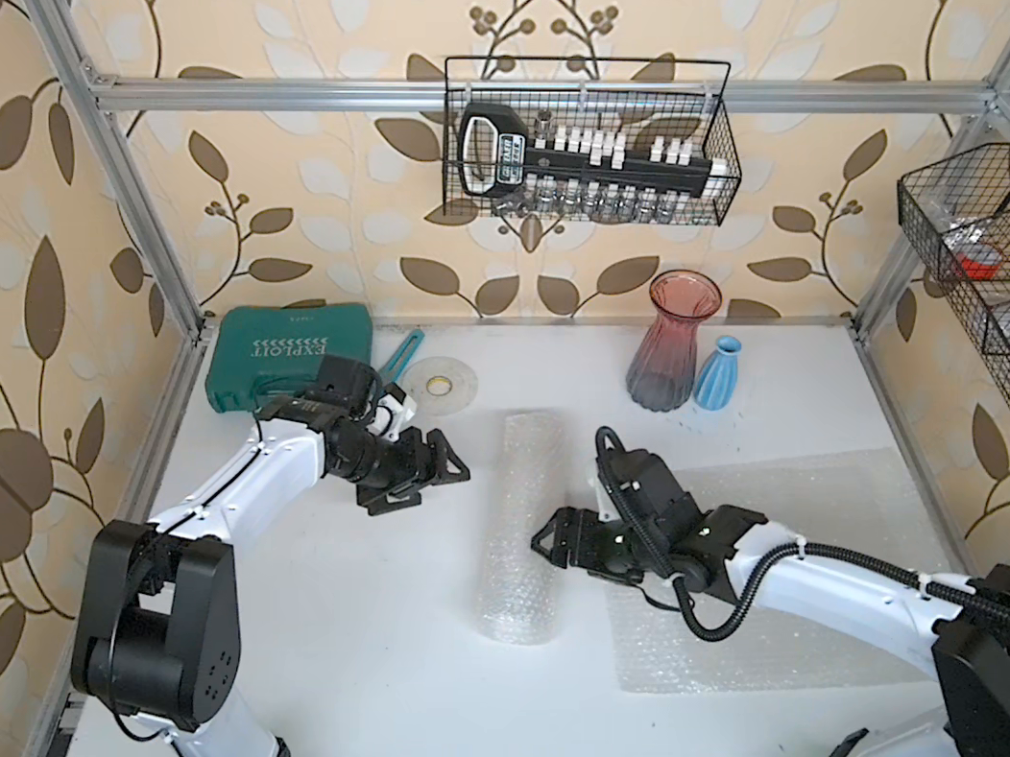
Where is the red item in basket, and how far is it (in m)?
(975, 263), 0.821 m
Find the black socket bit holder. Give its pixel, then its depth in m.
(568, 169), 0.852 m
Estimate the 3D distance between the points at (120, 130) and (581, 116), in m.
0.641
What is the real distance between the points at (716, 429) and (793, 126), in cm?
44.7
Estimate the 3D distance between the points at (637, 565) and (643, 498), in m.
0.094
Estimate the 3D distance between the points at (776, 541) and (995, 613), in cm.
17.2
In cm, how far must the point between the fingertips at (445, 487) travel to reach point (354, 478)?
14.7
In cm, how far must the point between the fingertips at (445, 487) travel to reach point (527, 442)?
14.8
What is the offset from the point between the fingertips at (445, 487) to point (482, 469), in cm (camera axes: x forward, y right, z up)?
15.2, 4.5, 0.6
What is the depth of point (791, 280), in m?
1.198
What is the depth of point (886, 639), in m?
0.505
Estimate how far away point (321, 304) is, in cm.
123.9
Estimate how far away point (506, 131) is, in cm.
83.1
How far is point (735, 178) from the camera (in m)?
0.841
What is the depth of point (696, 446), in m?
1.086
